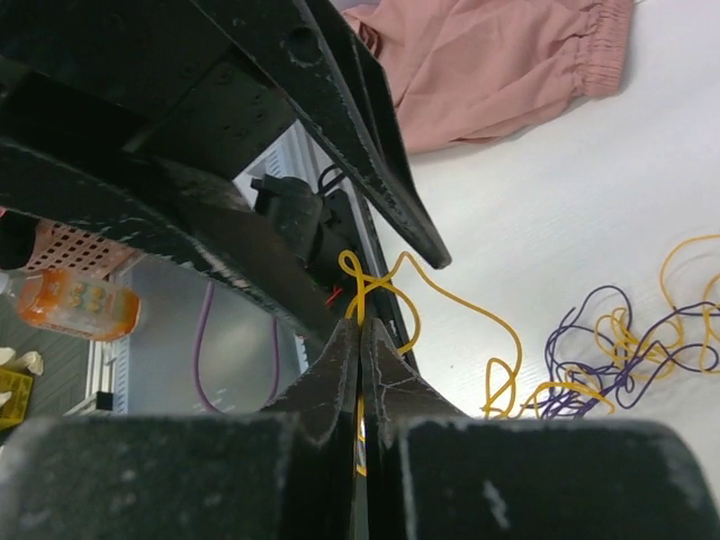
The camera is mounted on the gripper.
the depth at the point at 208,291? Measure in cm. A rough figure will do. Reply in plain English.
The camera sees the point at 208,291 at a depth of 69 centimetres.
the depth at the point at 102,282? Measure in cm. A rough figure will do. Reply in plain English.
The camera sees the point at 102,282 at a depth of 75 centimetres.
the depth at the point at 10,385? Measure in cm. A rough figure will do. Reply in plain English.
The camera sees the point at 10,385 at a depth of 271 centimetres.
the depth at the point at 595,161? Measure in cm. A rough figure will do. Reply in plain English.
The camera sees the point at 595,161 at a depth of 43 centimetres.
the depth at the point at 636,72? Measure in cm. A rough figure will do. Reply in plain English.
The camera sees the point at 636,72 at a depth of 43 centimetres.
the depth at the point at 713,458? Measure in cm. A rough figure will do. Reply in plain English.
The camera sees the point at 713,458 at a depth of 31 centimetres.
